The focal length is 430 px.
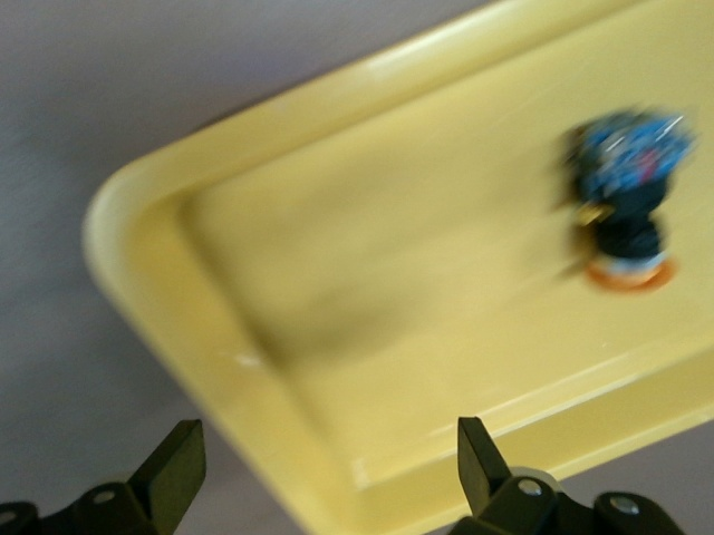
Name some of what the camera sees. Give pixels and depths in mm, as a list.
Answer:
- orange-yellow cap [627,212]: 180 mm

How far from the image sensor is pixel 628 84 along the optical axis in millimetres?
182

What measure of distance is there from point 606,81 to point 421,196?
0.298 feet

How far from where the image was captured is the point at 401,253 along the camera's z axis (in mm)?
202

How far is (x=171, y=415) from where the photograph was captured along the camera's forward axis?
0.225m

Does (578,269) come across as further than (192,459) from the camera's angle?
Yes

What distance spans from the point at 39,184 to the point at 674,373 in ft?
1.158

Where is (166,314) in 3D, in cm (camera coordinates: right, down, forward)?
(-7.6, 1.8, 16.9)

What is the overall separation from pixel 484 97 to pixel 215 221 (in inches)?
4.80

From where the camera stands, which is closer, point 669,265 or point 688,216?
point 669,265

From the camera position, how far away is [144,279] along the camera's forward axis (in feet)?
0.528

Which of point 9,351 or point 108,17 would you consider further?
point 9,351

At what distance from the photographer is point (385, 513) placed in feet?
0.884

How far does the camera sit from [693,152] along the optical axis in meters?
0.204

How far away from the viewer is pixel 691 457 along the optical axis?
322 millimetres

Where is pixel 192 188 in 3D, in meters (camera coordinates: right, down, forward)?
(-0.062, -0.030, 0.160)

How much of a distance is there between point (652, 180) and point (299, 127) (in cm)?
14.2

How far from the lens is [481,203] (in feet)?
0.648
